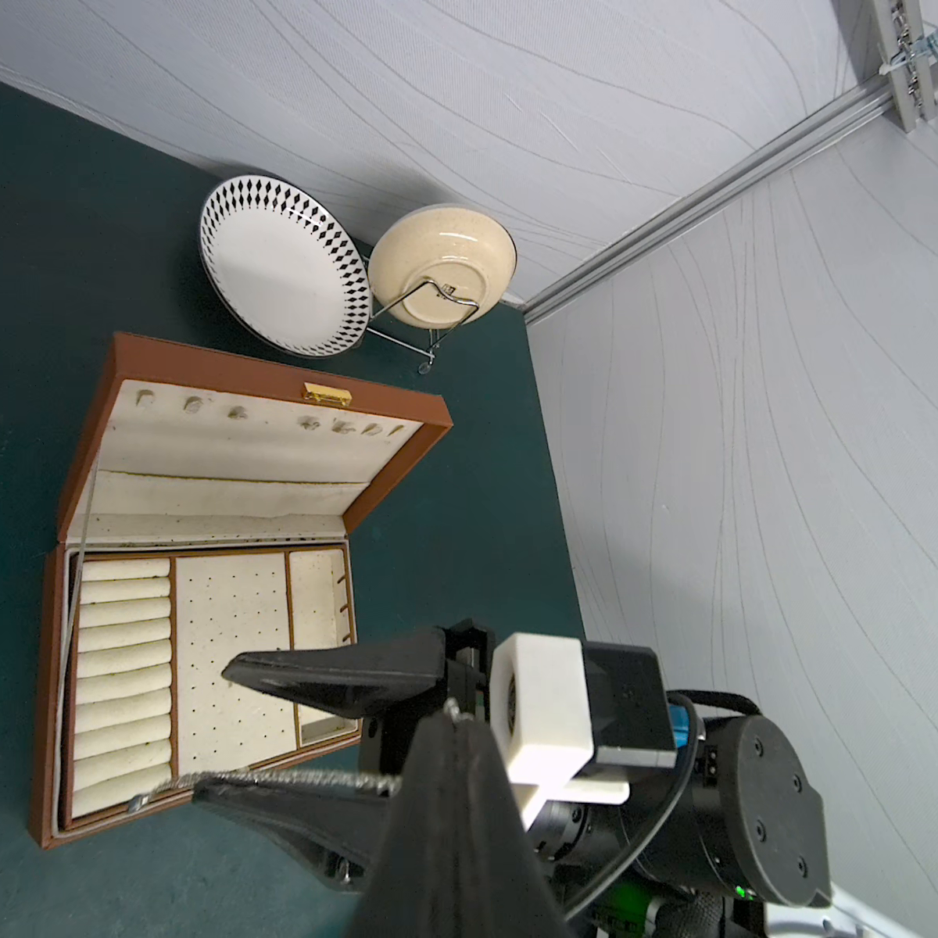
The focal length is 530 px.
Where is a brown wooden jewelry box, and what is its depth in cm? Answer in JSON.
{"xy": [239, 460], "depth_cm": 38.5}
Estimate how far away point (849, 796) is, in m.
0.60
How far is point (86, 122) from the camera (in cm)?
50.4
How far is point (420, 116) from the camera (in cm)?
58.5
